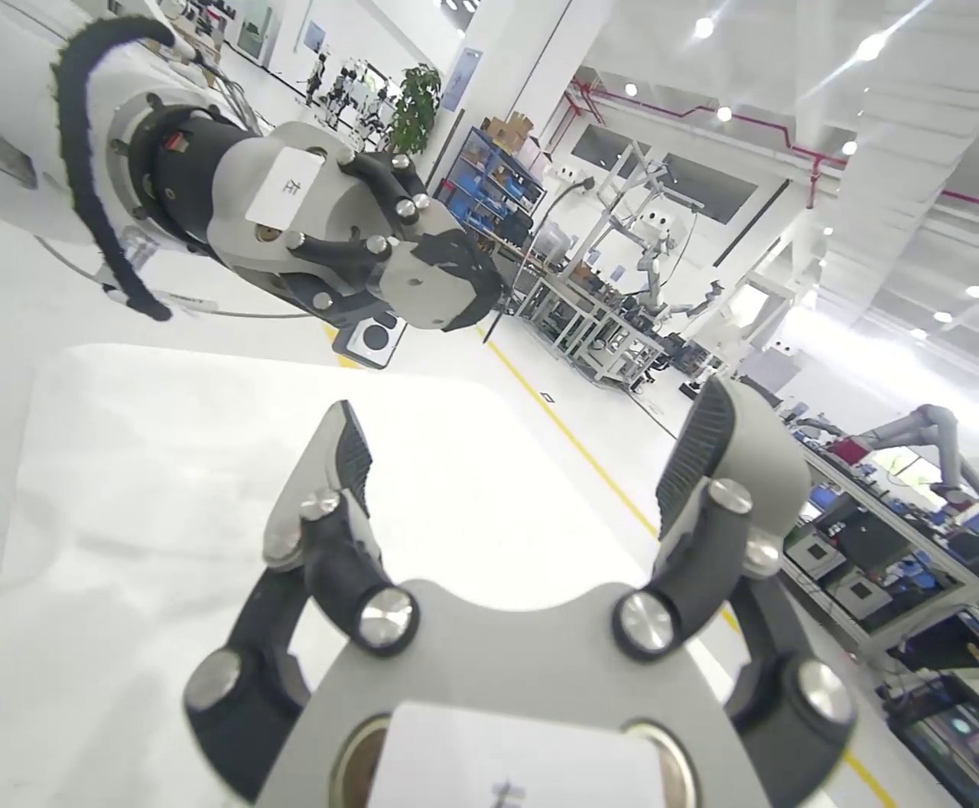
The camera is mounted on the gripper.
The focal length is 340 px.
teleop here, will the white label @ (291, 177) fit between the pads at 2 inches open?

Yes.

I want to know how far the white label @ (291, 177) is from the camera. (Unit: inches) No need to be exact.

6 inches.

